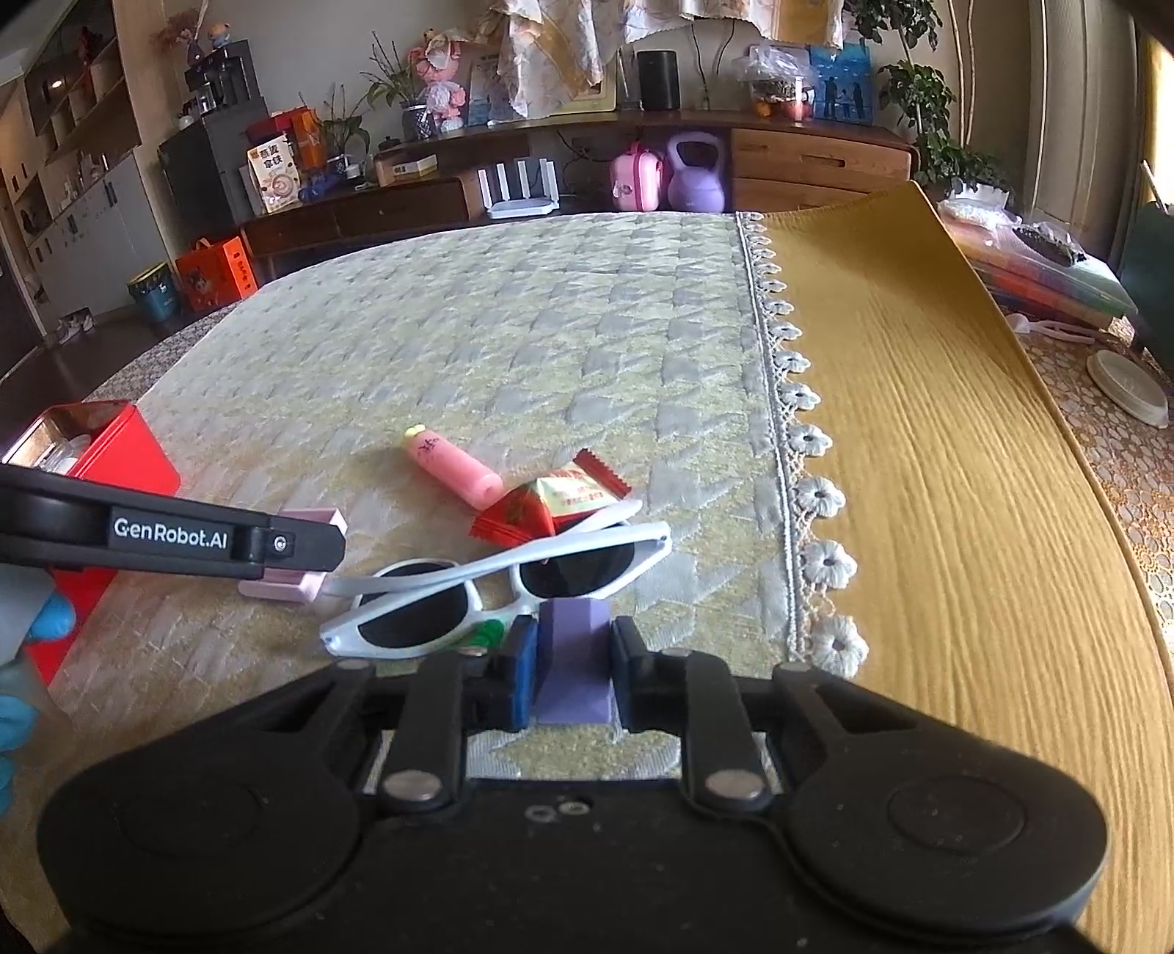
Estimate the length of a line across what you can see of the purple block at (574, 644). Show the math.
Physical size ≈ 3.2 cm
Edge pixels: (574, 599), (574, 725)
Size in the image = 725 − 599 = 126 px
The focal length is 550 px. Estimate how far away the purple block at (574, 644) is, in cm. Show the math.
Distance from the camera = focal length × physical size ÷ size in the image = 550 × 3.2 ÷ 126 = 14.0 cm
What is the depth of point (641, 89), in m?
1.357
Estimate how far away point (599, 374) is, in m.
0.289
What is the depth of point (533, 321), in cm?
34.4
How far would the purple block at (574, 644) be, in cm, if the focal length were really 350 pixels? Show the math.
Distance from the camera = focal length × physical size ÷ size in the image = 350 × 3.2 ÷ 126 = 8.9 cm
